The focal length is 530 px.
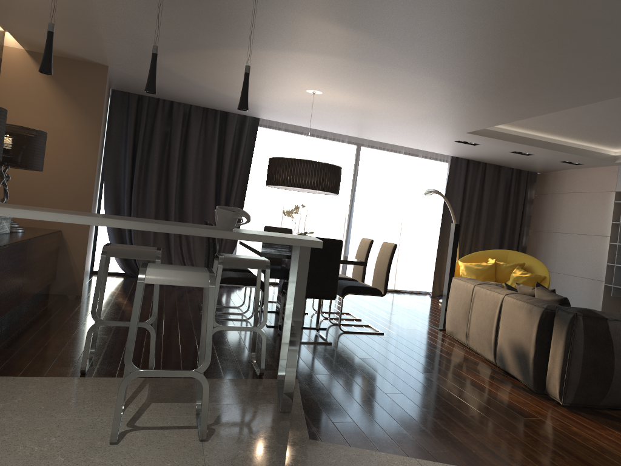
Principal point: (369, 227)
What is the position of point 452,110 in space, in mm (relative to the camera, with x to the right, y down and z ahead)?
(925, -1299, 5897)

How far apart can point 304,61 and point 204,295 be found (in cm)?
264

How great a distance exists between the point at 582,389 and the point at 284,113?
203 inches

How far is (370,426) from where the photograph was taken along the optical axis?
9.86ft

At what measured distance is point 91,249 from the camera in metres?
6.94

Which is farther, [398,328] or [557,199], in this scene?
[557,199]

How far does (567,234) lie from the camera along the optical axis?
29.8 ft

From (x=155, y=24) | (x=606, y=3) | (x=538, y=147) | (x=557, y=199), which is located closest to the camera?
(x=606, y=3)

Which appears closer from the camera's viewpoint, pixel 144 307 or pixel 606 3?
pixel 606 3

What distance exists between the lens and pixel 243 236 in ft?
9.51

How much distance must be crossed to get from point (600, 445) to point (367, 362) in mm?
1876

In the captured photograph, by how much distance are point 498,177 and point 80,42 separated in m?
7.17

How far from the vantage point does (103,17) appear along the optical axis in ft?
13.8

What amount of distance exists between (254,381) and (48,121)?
3.93 meters

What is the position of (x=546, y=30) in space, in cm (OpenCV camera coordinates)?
(114, -127, 343)

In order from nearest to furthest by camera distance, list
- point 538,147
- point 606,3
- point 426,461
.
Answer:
point 426,461
point 606,3
point 538,147

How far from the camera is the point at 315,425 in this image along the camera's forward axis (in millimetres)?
2927

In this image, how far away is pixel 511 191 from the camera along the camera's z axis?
10.0 meters

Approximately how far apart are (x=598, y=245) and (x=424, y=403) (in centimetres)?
595

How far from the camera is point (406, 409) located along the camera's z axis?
3364 millimetres

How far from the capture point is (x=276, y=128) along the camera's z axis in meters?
8.42

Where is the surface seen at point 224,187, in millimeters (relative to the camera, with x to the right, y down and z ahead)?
(-2151, -600, 7910)

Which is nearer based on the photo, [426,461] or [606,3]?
[426,461]
